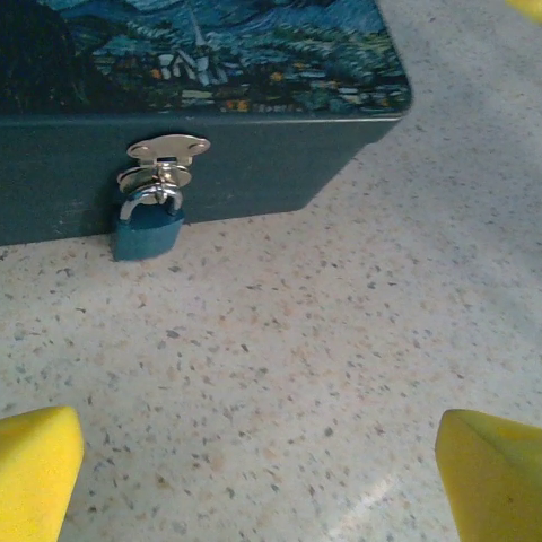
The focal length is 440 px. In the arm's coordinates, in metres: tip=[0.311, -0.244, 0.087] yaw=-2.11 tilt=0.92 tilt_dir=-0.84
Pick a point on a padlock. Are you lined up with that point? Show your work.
Padlock: pixel (148, 226)
Where the gripper would land, going straight down: (183, 438)
Offset right in the image ≈ -0.023 m
Offset up in the image ≈ 0.068 m
Image right, in the arm's axes = (cos(yaw), sin(yaw)) = (cos(-2.11), sin(-2.11)) = (-0.513, -0.858)
Image up, in the arm's axes = (-sin(yaw), cos(yaw)) = (0.858, -0.513)
Move = offset right × image right + offset up × image up = -0.023 × (-0.513, -0.858) + 0.068 × (0.858, -0.513) = (0.070, -0.015) m
New position = tip + move = (0.311, -0.244) + (0.070, -0.015) = (0.381, -0.259) m
Length of the move = √(0.070² + (-0.015)²) = 0.072 m
Lined up (within 0.02 m)? 0.072 ≥ 0.02, so no
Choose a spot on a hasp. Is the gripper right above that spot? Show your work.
Hasp: pixel (167, 150)
Where the gripper would land, going straight down: (183, 438)
Offset right in the image ≈ -0.023 m
Offset up in the image ≈ 0.074 m
Image right, in the arm's axes = (cos(yaw), sin(yaw)) = (cos(-2.11), sin(-2.11)) = (-0.513, -0.858)
Image up, in the arm's axes = (-sin(yaw), cos(yaw)) = (0.858, -0.513)
Move = offset right × image right + offset up × image up = -0.023 × (-0.513, -0.858) + 0.074 × (0.858, -0.513) = (0.075, -0.018) m
New position = tip + move = (0.311, -0.244) + (0.075, -0.018) = (0.386, -0.262) m
Length of the move = √(0.075² + (-0.018)²) = 0.077 m
Lined up (within 0.02 m)? 0.077 ≥ 0.02, so no
